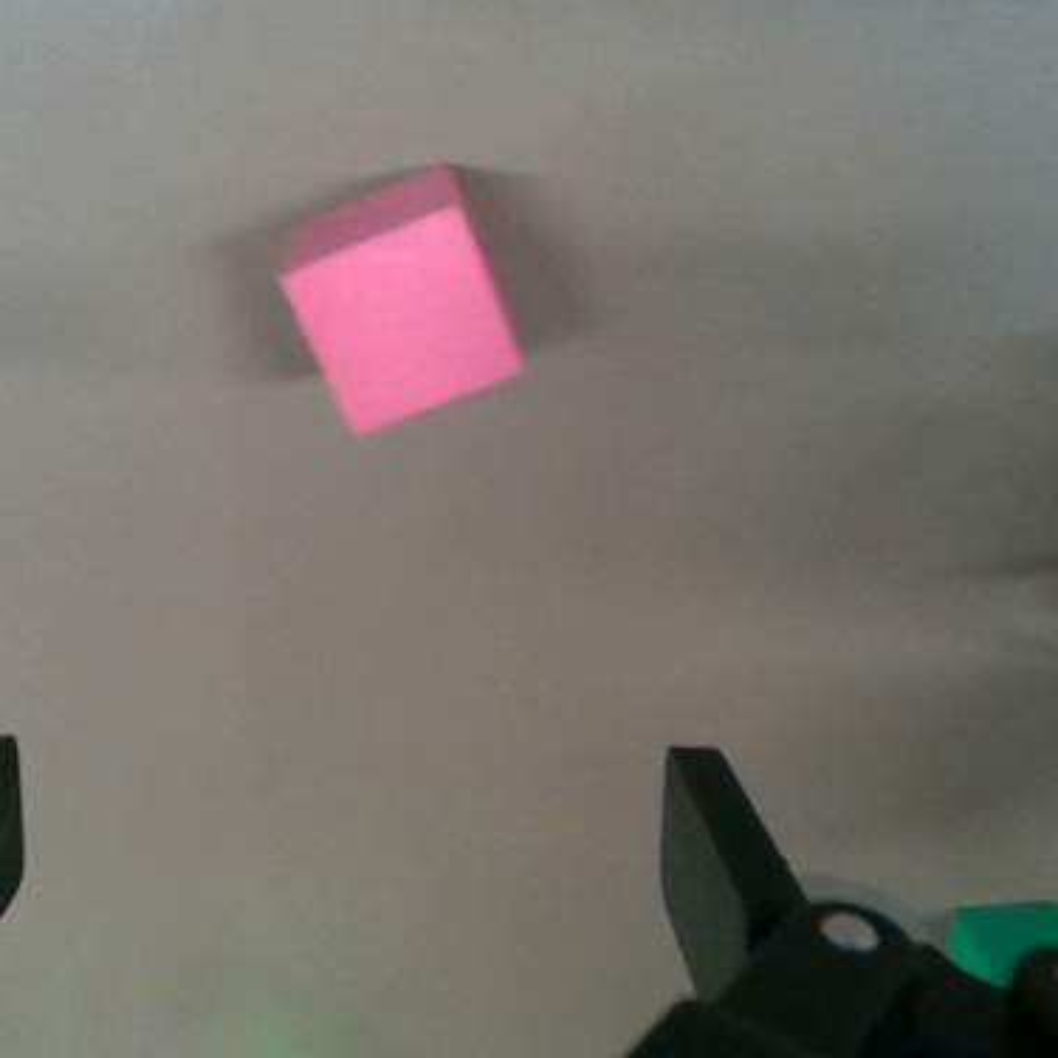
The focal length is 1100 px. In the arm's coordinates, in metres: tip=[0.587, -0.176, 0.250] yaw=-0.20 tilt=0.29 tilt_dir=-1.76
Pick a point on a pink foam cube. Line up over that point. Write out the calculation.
Pink foam cube: pixel (404, 300)
Spot straight below the gripper: (375, 360)
Gap right in the picture ≈ 0.009 m
Gap up in the picture ≈ 0.019 m
Picture right, in the arm's axes = (cos(yaw), sin(yaw)) = (cos(-0.20), sin(-0.20)) = (0.980, -0.199)
Picture up, in the arm's axes = (-sin(yaw), cos(yaw)) = (0.199, 0.980)
Move = gap right * picture right + gap up * picture up = 0.009 * (0.980, -0.199) + 0.019 * (0.199, 0.980) = (0.013, 0.017) m
Goal = tip + move = (0.587, -0.176) + (0.013, 0.017) = (0.600, -0.159) m
Distance to move = sqrt(0.013^2 + 0.017^2) = 0.021 m
Lined up before the move (within 0.02 m)? 0.021 >= 0.02, so no
